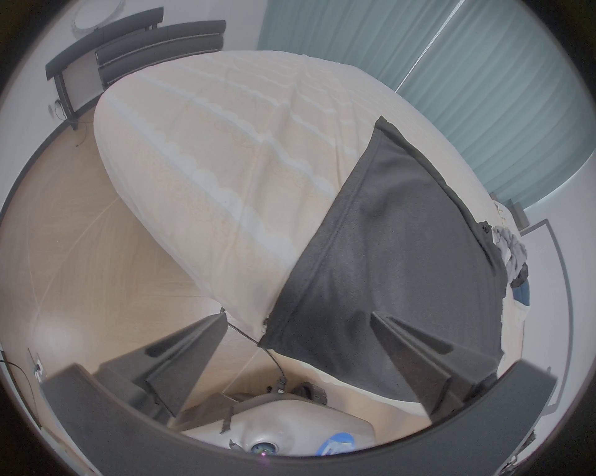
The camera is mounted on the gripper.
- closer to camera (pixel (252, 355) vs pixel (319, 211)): pixel (319, 211)
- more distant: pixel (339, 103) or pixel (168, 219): pixel (339, 103)
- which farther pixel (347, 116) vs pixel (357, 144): pixel (347, 116)
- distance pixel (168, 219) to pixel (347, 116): 293 millimetres
